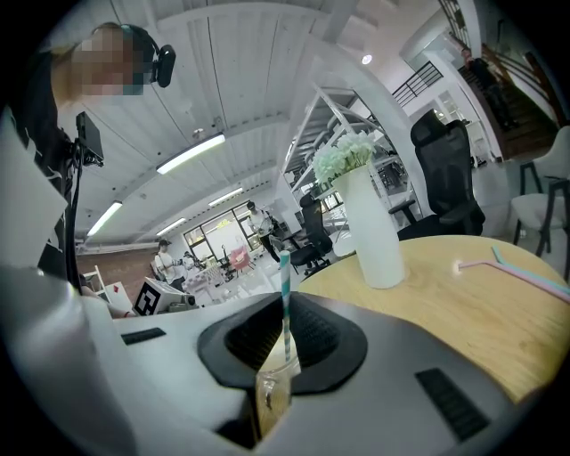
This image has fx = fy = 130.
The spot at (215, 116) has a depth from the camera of 1.64m.
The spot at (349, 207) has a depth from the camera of 0.24m.
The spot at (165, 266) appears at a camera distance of 2.14m.
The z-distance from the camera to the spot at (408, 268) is 0.23m.
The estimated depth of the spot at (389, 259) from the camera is 0.21m.
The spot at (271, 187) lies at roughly 4.68m from the camera.
